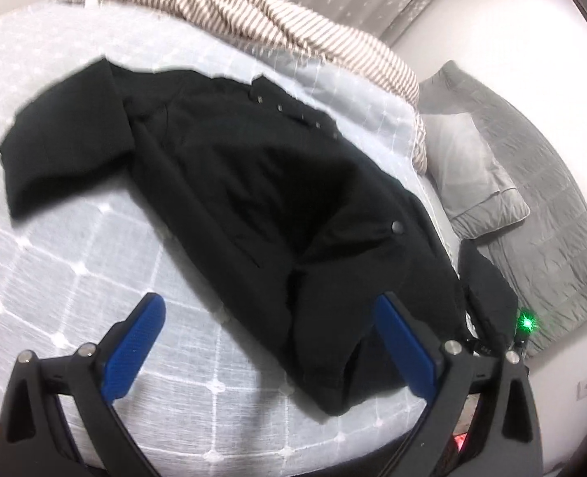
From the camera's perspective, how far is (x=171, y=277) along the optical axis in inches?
8.14

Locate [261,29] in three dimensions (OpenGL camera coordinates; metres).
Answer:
(-0.081, 0.635, -0.577)

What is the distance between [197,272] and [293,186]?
131mm

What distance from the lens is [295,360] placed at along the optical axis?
202 mm

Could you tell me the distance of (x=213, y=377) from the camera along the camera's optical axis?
18.1cm

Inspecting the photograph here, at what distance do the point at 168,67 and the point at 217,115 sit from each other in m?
0.22

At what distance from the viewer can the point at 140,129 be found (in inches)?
8.90

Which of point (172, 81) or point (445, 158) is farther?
point (445, 158)

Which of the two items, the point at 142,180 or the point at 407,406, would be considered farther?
the point at 407,406

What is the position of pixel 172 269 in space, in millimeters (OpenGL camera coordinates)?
(-109, -29, -211)

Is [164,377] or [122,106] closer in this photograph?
[164,377]

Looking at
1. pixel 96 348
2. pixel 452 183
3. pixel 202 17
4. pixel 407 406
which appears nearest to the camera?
pixel 96 348

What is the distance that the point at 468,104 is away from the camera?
1.11 m

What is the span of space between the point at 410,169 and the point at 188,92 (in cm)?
80.5

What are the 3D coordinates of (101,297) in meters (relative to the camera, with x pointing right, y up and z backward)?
(-0.152, -0.050, -0.157)

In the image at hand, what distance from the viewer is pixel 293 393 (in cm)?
21.3

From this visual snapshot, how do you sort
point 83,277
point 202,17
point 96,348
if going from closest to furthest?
1. point 96,348
2. point 83,277
3. point 202,17

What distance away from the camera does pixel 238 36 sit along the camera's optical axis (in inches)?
23.35

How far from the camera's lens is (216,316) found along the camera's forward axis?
8.40 inches

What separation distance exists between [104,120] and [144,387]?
264 mm

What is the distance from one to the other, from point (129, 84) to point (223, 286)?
31.9cm

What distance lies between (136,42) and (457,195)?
1167mm

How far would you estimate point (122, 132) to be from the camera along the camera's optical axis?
0.666 feet
